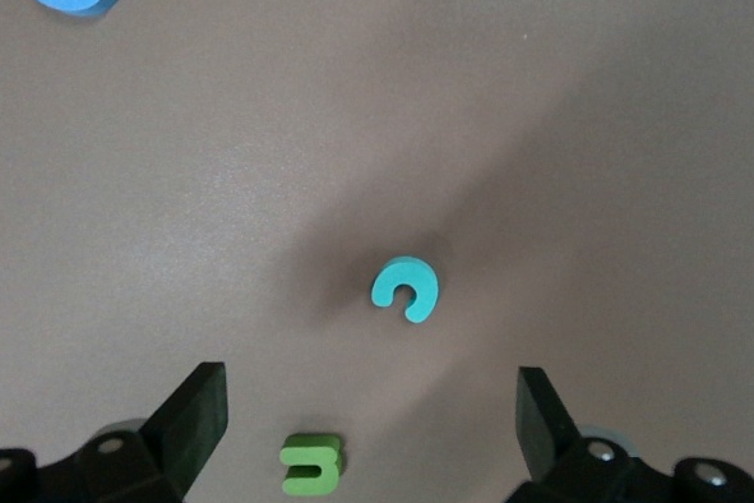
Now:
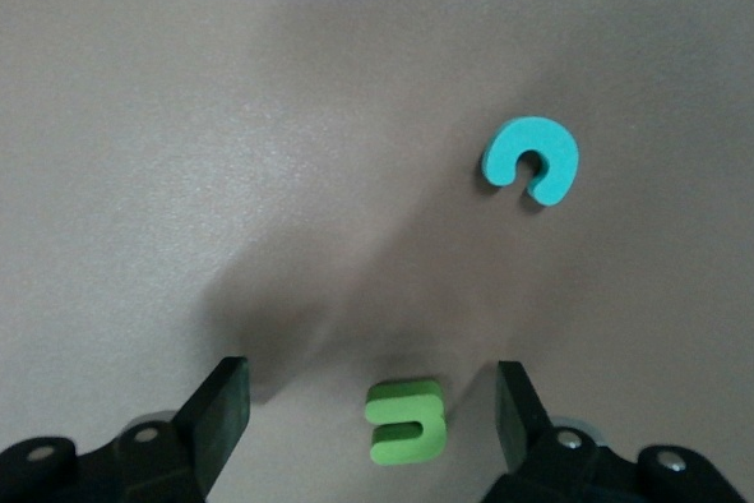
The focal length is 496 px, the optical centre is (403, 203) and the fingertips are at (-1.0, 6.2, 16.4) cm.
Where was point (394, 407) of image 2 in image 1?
[302, 453]
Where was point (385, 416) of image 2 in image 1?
[295, 460]
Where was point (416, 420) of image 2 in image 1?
[317, 465]
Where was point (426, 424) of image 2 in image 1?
[324, 468]
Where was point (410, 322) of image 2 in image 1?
[318, 392]
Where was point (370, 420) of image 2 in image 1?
[283, 461]
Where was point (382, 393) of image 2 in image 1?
[293, 442]
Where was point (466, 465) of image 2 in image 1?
[356, 499]
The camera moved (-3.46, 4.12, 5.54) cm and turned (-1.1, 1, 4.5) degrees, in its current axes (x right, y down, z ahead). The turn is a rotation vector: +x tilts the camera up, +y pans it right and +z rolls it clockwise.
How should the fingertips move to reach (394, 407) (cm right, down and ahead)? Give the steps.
Match in image 1: (302, 453)
Lens distortion: small
With the camera's turn undone = (302, 453) rotated by (1.1, -1, -4.5) degrees = (313, 449)
Disparity in x = 313 − 394 = -81 px
Pixels from centre = 313 − 403 = -90 px
Depth = (focal length × move right − pixels from centre × move ahead) / disparity = (496 × (-3.46) − (-90) × 5.54) / (-81) = (-1716.16 − (-498.6)) / (-81) = -1217.56 / (-81) = 15.0 cm
Right of the camera = (x − centre x) × depth / focal length = (394 − 403) × 15.0 / 496 = -0.3 cm
Down from the camera = (y − centre y) × depth / focal length = (407 − 203) × 15.0 / 496 = 6.2 cm
From the fingertips = (right, down, depth) − fingertips = (-0.3, 6.2, 15.0) − (-1.0, 6.2, 16.4) = (0.7, 0.0, -1.4) cm
Between the fingers? yes
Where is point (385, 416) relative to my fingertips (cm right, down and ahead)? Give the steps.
Match in image 1: (295, 460)
Lens distortion: small
With the camera's turn undone = (295, 460) rotated by (1.1, -1, -4.5) degrees = (307, 457)
Disparity in x = 307 − 385 = -78 px
Pixels from centre = 307 − 403 = -96 px
Depth = (focal length × move right − pixels from centre × move ahead) / disparity = (496 × (-3.46) − (-96) × 5.54) / (-78) = (-1716.16 − (-531.84)) / (-78) = -1184.32 / (-78) = 15.2 cm
Right of the camera = (x − centre x) × depth / focal length = (385 − 403) × 15.2 / 496 = -0.6 cm
Down from the camera = (y − centre y) × depth / focal length = (416 − 203) × 15.2 / 496 = 6.5 cm
From the fingertips = (right, down, depth) − fingertips = (-0.6, 6.5, 15.2) − (-1.0, 6.2, 16.4) = (0.4, 0.3, -1.2) cm
Between the fingers? yes
